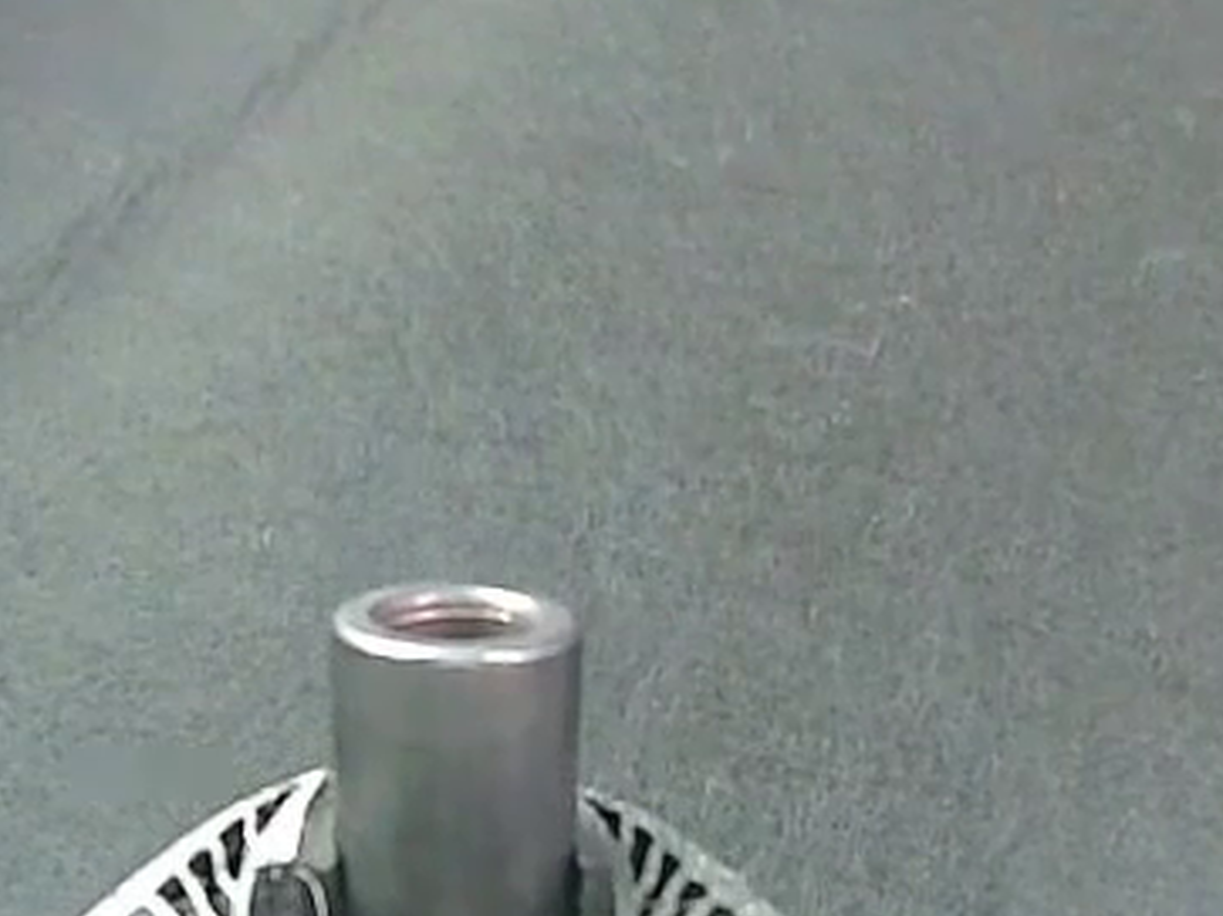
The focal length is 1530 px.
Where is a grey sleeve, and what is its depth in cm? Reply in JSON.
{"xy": [454, 826], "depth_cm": 11.6}
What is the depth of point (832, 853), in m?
0.239
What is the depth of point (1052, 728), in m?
0.253
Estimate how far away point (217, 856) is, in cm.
11.9
